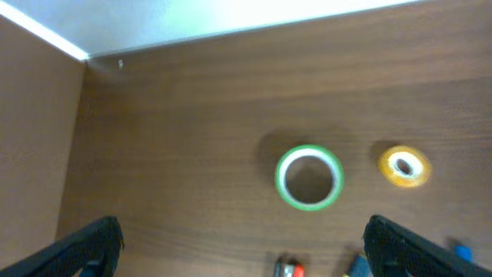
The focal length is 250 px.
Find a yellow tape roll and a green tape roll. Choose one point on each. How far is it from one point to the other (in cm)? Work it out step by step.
Yellow tape roll: pixel (405, 168), depth ≈ 35.6 cm
Green tape roll: pixel (310, 150), depth ≈ 35.5 cm
Gap in the image plane ≈ 14.1 cm
Depth gap = 35.6 - 35.5 = 0.1 cm
Total distance = √(gap in the image plane² + depth gap²) = √(14.1² + 0.1²) = 14.1 cm
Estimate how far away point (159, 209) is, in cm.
44.8
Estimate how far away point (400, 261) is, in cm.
7.5
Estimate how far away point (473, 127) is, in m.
0.346
